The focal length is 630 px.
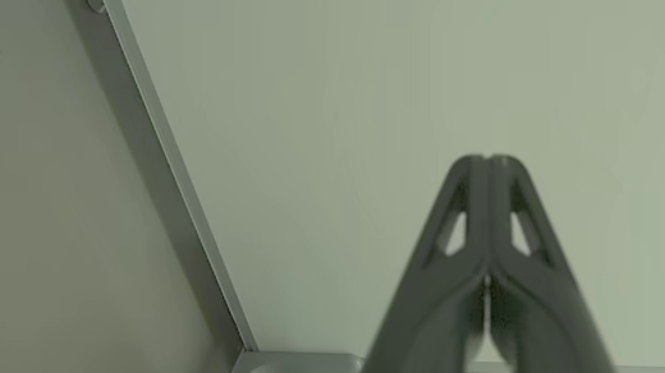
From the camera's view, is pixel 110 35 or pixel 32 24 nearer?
pixel 32 24

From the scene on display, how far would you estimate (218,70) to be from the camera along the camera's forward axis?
2.287ft

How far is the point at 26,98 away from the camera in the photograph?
0.684 m

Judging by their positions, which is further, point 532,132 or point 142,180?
point 142,180

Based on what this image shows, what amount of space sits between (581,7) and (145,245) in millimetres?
614

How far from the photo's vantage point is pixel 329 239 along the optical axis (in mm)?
806

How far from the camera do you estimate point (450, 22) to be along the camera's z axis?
0.585m

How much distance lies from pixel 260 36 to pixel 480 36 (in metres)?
0.225

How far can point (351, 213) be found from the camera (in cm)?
77.0

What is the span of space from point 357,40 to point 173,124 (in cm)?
25.2

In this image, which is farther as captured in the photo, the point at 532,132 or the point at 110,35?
the point at 110,35

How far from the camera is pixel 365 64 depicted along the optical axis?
640 millimetres

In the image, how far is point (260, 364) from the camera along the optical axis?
992 millimetres

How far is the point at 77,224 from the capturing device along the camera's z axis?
753mm

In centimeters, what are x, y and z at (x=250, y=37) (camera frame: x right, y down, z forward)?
(-8.1, -15.4, 66.0)

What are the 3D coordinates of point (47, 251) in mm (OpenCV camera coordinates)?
(-285, 64, 715)

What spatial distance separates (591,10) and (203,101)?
16.76 inches

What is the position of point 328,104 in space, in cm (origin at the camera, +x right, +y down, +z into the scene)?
(-0.2, -9.0, 68.2)

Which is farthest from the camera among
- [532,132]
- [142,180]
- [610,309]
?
[142,180]

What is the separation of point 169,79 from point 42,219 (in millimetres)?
189

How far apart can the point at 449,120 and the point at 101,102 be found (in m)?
0.409

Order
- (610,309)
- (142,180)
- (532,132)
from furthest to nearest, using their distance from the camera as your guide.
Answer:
(142,180), (610,309), (532,132)

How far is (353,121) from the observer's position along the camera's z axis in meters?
0.687
